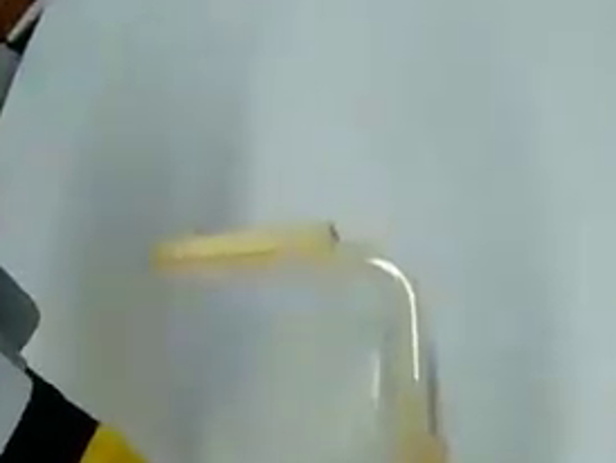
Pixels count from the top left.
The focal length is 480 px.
What depth does the camera see the point at x=612, y=25 at? Tell me briefly. 9.1 inches or so.
The point at x=403, y=437 — depth? Tell me briefly. Close to 7.1 inches.
Depth to the point at x=131, y=124, please. Tell me briefly. It's 11.2 inches away.
So how much further back is the point at x=160, y=77 than the point at x=387, y=412, then? Tell me briefly. The point at x=160, y=77 sits 4.3 inches further back.
Estimate the camera's range to the point at x=210, y=55. Tell me briefly. Somewhere near 11.4 inches.
